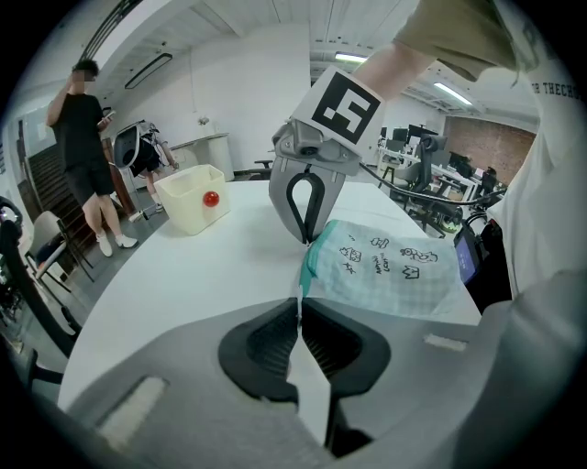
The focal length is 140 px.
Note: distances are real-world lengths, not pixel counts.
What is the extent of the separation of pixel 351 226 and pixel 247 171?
2.511 meters

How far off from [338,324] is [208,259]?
0.641 feet

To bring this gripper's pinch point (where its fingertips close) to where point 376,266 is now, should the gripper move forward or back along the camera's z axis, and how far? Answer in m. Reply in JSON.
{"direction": "forward", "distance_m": 0.030}

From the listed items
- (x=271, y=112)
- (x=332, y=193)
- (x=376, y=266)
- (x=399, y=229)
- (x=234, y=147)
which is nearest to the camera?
(x=376, y=266)

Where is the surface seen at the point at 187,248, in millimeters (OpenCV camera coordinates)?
(-185, 33, 201)

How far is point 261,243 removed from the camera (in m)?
0.214

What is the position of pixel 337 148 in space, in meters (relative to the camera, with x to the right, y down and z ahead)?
(0.048, -0.091, 0.138)

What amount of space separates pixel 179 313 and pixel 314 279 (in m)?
0.165

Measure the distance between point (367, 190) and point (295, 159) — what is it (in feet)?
1.093

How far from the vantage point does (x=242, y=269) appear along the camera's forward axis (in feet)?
0.567

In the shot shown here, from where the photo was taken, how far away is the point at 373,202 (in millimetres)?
323

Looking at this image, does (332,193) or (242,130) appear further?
(242,130)

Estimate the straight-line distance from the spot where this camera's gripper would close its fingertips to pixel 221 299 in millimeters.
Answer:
101

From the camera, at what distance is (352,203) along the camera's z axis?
319 millimetres

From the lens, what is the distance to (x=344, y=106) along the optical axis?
3.85 inches

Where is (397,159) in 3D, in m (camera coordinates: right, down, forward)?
(2.157, -1.482, 2.328)

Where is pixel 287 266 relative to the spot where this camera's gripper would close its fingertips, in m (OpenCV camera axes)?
(-0.018, -0.005, 0.068)

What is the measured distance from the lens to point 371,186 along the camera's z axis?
426mm

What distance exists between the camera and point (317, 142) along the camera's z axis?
119 mm

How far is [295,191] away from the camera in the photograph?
0.381 metres

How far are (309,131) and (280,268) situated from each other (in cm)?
16.1

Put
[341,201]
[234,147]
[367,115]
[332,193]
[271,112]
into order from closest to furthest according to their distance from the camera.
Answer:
[367,115]
[332,193]
[341,201]
[271,112]
[234,147]

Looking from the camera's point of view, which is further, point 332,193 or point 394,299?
point 332,193

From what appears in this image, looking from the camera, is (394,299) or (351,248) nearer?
(394,299)

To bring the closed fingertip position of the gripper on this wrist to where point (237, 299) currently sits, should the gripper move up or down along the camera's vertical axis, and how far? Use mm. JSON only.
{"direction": "down", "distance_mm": 26}

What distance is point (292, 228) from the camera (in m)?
0.174

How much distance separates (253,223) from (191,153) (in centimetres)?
255.5
